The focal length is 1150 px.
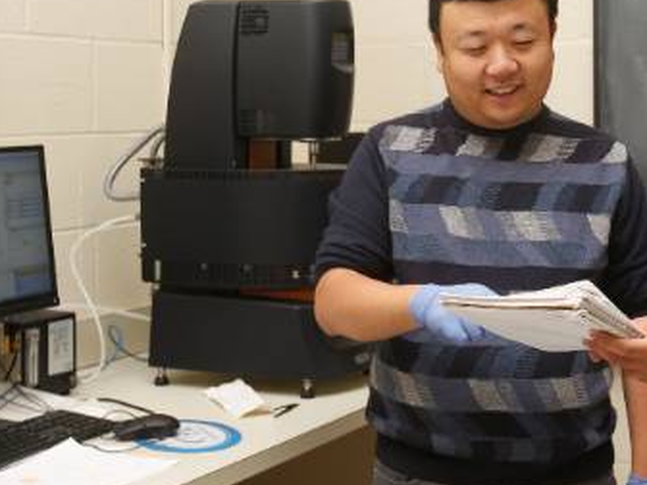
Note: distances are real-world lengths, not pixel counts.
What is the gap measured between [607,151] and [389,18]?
137cm

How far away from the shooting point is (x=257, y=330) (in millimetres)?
2189

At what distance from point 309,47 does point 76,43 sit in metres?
0.61

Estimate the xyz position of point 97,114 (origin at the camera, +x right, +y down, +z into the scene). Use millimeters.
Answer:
(-487, -280, 2558)

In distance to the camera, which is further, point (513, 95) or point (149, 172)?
point (149, 172)

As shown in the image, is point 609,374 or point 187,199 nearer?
point 609,374

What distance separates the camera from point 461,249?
1628mm

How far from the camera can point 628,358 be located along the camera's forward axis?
135 cm

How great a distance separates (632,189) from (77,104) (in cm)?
131

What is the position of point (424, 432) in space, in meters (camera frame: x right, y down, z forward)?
(0.15, 0.27, 1.65)

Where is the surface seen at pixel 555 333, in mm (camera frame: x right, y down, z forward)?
(275, 109, 1351)

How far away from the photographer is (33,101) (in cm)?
240

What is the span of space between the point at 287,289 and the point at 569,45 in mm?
997

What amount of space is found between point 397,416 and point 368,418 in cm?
12

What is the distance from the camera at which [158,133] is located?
2.61 metres

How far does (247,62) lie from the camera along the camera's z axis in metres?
2.21

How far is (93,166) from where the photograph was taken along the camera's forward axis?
2560 mm

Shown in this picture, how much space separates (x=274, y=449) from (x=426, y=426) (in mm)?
350

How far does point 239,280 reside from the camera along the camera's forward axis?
220 cm

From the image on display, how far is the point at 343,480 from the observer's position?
97.5 inches
